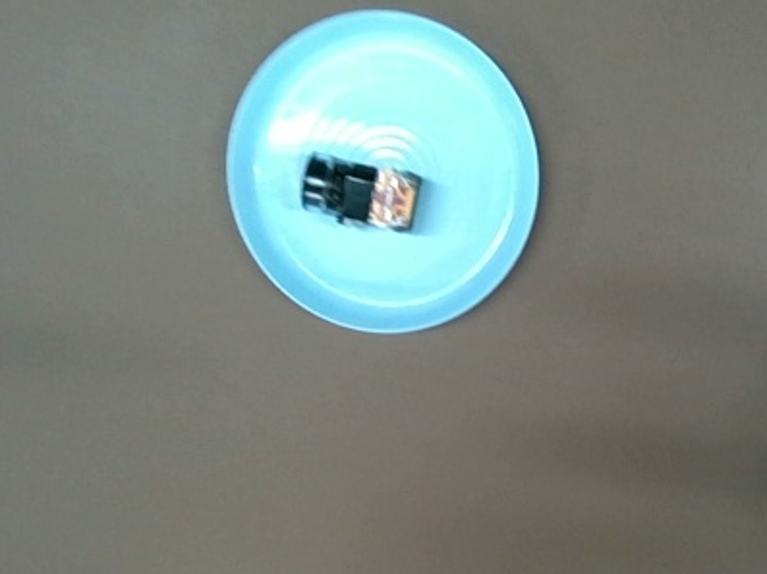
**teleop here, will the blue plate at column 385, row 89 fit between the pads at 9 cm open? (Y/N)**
N

